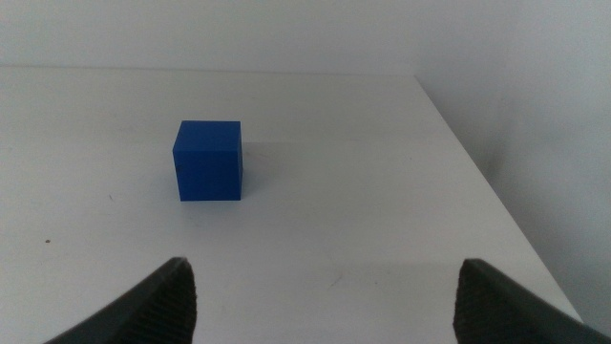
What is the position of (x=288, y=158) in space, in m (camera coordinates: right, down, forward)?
(-0.018, -0.013, 0.449)

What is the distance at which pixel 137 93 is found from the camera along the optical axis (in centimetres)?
56.0

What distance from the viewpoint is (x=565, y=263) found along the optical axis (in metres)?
0.527

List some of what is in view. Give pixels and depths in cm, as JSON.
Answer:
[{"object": "blue cube", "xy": [209, 160], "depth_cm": 35.6}]

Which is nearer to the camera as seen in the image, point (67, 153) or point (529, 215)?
point (67, 153)

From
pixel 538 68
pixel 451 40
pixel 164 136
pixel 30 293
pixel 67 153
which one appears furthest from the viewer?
pixel 451 40

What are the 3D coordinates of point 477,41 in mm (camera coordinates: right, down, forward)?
(252, -190, 637)

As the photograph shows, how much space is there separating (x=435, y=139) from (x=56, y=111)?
440 millimetres

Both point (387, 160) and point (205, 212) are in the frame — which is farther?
point (387, 160)

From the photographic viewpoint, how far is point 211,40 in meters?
0.607

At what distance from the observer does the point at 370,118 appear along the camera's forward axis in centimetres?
53.9

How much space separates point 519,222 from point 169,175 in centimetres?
49.5

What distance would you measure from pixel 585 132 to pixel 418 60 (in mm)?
247

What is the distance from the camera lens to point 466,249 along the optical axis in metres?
0.346

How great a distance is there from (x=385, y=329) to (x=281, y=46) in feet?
1.469

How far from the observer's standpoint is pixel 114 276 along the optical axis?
30.5 centimetres

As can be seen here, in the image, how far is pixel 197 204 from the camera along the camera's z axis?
14.84 inches

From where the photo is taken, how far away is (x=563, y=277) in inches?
20.81
